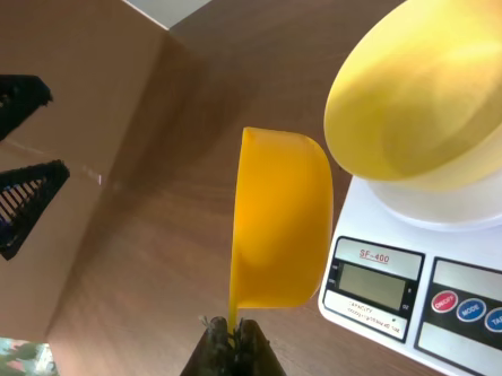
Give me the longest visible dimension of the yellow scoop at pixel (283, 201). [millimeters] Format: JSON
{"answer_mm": 51}

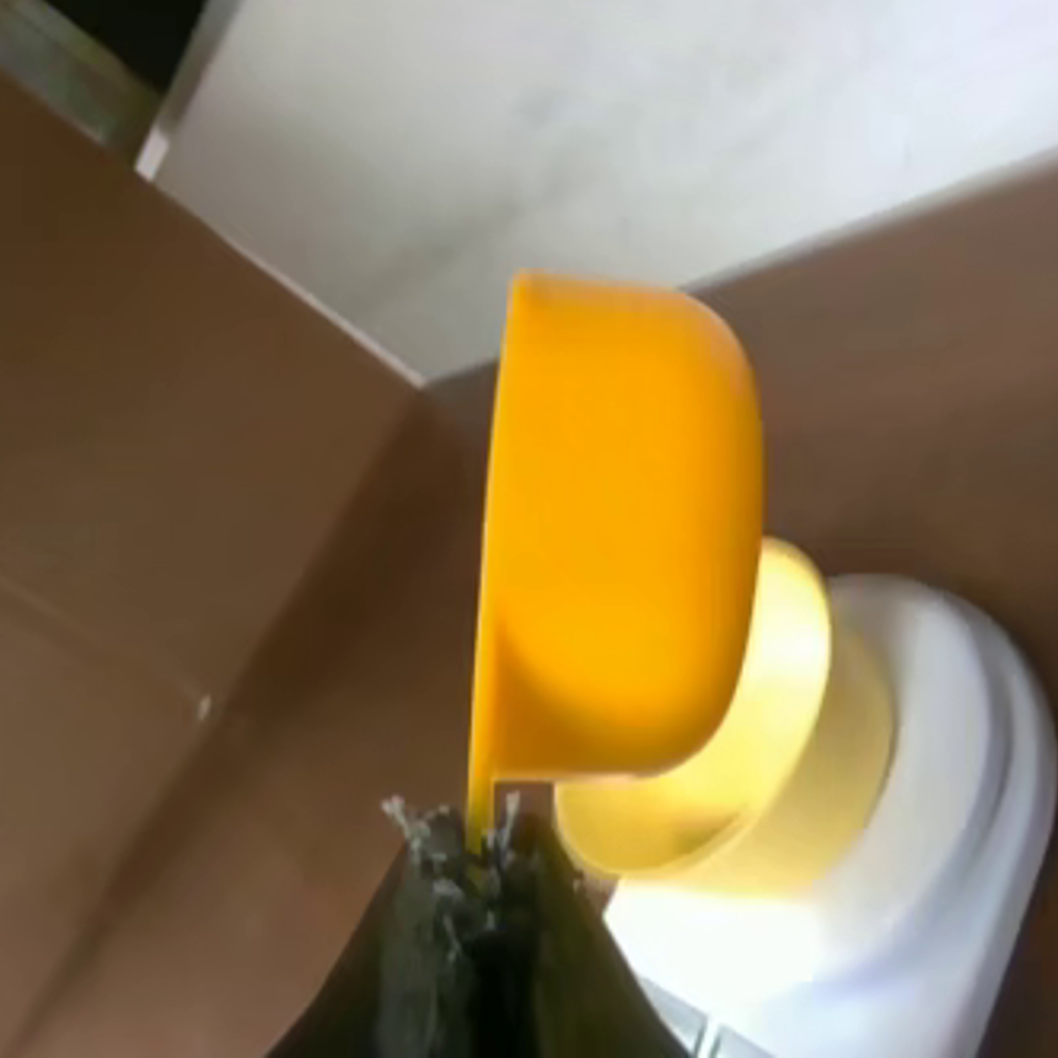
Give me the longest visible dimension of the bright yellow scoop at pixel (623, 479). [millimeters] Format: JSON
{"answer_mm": 49}

